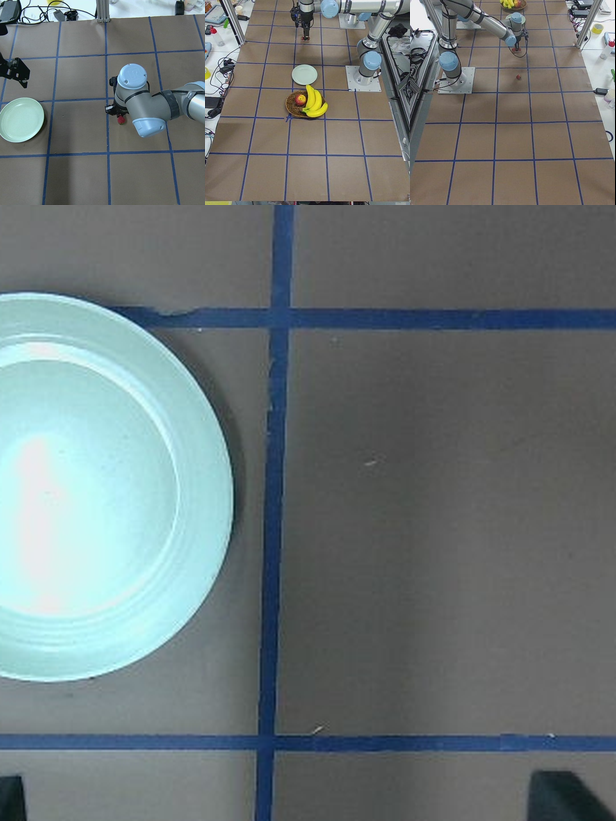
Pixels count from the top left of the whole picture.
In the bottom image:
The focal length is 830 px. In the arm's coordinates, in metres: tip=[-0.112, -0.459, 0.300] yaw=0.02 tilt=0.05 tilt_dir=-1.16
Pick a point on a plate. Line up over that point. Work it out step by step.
Plate: pixel (38, 486)
Spot straight below the gripper: (238, 520)
Offset right in the picture ≈ -0.106 m
Offset up in the picture ≈ 0.021 m
Picture right, in the arm's axes = (cos(yaw), sin(yaw)) = (cos(0.02), sin(0.02)) = (1.000, 0.020)
Picture up, in the arm's axes = (-sin(yaw), cos(yaw)) = (-0.020, 1.000)
Move = offset right × picture right + offset up × picture up = -0.106 × (1.000, 0.020) + 0.021 × (-0.020, 1.000) = (-0.106, 0.019) m
Target = tip + move = (-0.112, -0.459) + (-0.106, 0.019) = (-0.218, -0.440) m
Length of the move = √((-0.106)² + 0.019²) = 0.108 m
Already lined up (within 0.02 m)? 0.108 ≥ 0.02, so no
